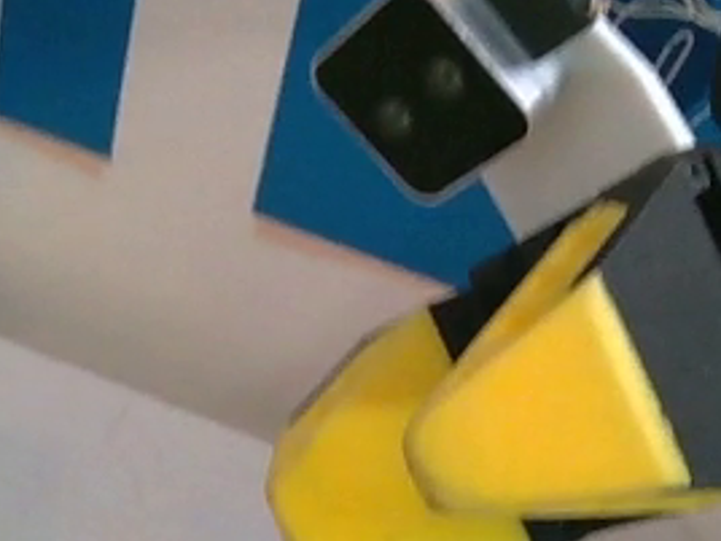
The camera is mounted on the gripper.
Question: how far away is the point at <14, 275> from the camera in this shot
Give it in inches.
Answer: Looks like 32.5 inches.

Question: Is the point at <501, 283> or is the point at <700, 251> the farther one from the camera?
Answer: It's the point at <501, 283>.

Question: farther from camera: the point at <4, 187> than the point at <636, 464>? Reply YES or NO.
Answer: YES.

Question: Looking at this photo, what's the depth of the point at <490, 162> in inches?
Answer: Approximately 9.4 inches.

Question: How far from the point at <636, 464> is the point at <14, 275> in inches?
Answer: The distance is about 29.0 inches.

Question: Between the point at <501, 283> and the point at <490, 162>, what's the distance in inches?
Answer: Best guess: 1.1 inches.

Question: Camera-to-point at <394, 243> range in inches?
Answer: It's roughly 28.4 inches from the lens.

